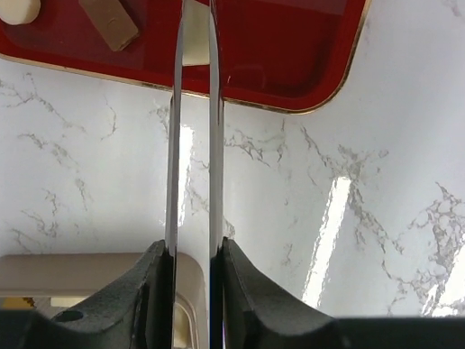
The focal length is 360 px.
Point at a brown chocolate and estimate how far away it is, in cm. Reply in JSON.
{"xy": [100, 4], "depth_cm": 21.3}
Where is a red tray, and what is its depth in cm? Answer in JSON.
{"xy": [288, 37], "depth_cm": 22.1}
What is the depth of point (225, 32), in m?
0.224
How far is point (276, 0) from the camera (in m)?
0.214
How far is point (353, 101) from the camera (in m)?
0.230
